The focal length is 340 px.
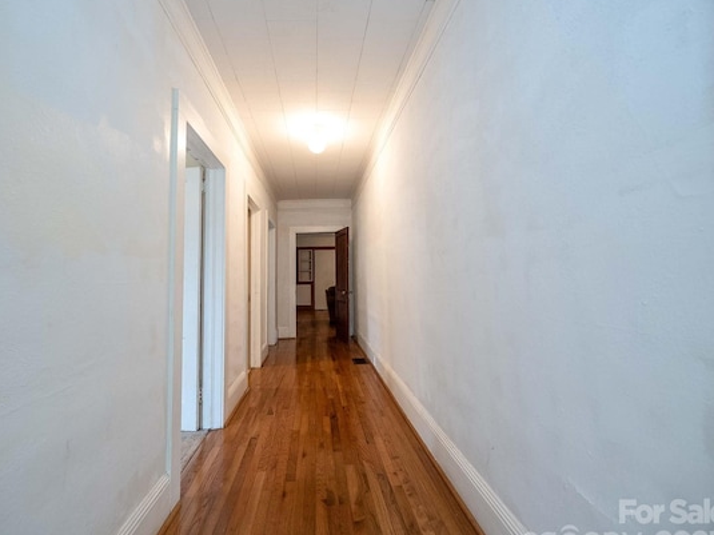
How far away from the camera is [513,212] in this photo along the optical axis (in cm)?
129

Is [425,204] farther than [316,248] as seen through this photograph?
No

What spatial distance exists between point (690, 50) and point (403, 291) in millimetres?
2336

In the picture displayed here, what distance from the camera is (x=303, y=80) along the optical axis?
2.52m

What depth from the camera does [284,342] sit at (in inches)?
239

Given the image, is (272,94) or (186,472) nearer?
(186,472)

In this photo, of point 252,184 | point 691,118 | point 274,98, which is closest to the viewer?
point 691,118

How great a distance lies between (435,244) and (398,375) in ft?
4.95

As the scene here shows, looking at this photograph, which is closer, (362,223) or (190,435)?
(190,435)

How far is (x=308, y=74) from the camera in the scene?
7.99ft

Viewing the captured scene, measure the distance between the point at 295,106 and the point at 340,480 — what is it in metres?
2.79

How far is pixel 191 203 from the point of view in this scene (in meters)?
2.58

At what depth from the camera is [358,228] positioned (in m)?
5.72

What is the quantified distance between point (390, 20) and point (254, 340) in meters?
3.55

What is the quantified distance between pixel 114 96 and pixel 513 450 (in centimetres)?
192

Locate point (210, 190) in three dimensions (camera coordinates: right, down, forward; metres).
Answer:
(-1.18, -0.62, 2.63)

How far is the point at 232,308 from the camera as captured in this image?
2.95 meters

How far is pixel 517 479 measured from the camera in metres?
1.31

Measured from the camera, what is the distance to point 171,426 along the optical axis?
1623mm

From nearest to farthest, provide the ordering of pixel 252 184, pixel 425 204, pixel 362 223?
pixel 425 204, pixel 252 184, pixel 362 223

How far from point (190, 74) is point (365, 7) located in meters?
1.06

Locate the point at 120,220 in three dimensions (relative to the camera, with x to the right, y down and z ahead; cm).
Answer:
(-87, -17, 119)

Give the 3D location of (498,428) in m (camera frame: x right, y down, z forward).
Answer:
(0.55, 0.63, 1.43)
